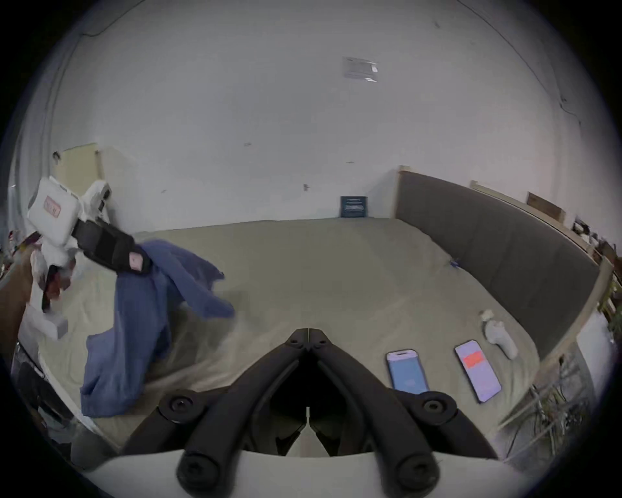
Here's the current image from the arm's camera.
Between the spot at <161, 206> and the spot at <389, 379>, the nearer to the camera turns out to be the spot at <389, 379>.
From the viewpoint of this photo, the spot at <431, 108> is 85.9 cm away.
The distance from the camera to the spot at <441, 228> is 67.1 cm.
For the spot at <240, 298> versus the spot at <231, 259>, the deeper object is the spot at <231, 259>.
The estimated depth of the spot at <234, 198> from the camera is 106.8 cm.
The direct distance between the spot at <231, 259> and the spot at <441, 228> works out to 89.0 cm.
